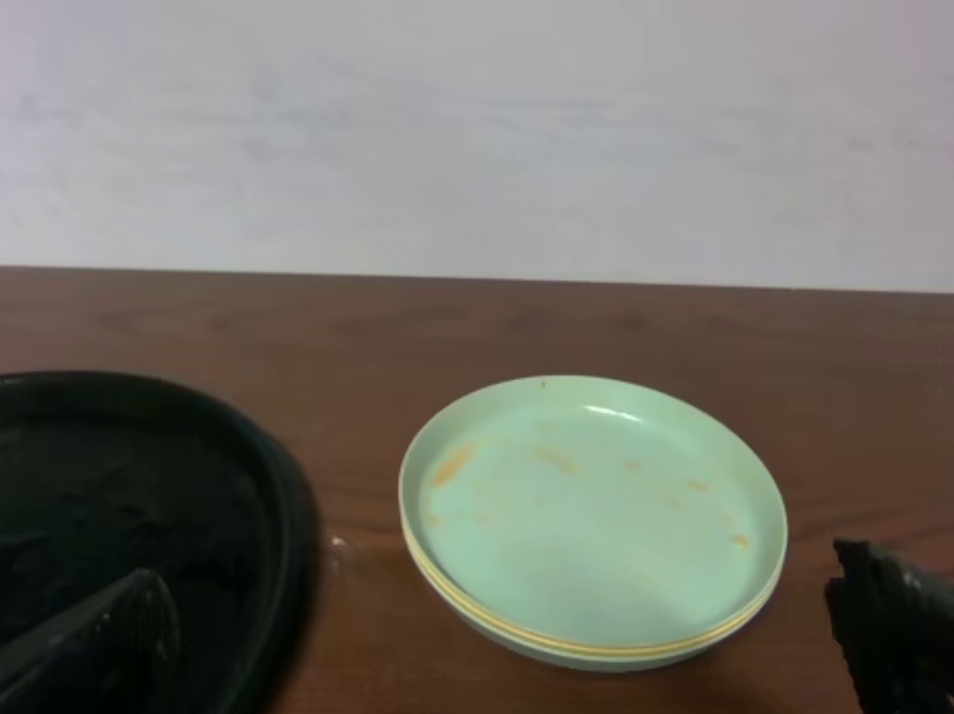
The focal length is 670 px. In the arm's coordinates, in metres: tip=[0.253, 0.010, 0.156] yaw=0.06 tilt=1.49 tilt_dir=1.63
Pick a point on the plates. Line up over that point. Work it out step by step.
Plates: at (593, 516)
Where the gripper would land: below the picture
Error right in the picture ≈ 0.055 m
Error up in the picture ≈ 0.194 m
Picture right, in the arm's axes = (cos(yaw), sin(yaw)) = (cos(0.06), sin(0.06)) = (0.998, 0.060)
Picture up, in the arm's axes = (-sin(yaw), cos(yaw)) = (-0.060, 0.998)
Move = error right × picture right + error up × picture up = 0.055 × (0.998, 0.060) + 0.194 × (-0.060, 0.998) = (0.043, 0.197) m
Target = tip + move = (0.253, 0.010) + (0.043, 0.197) = (0.296, 0.207) m
Length of the move = √(0.043² + 0.197²) = 0.202 m
Lined up to begin with (within 0.02 m)? 0.202 ≥ 0.02, so no
